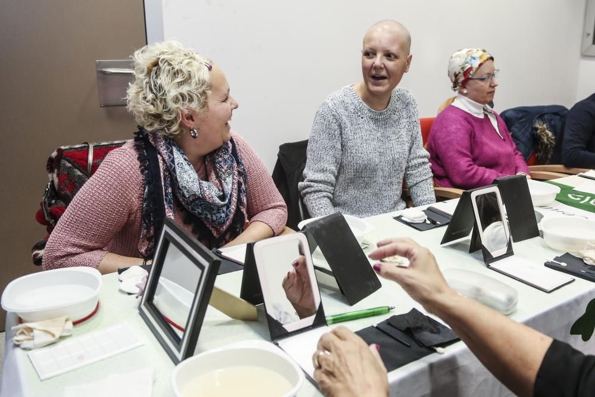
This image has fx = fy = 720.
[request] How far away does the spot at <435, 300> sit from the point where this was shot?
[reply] 159 cm.
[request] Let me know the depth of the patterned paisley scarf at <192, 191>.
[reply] 216 cm.
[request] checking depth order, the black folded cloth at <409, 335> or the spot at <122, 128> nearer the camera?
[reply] The black folded cloth at <409, 335>.
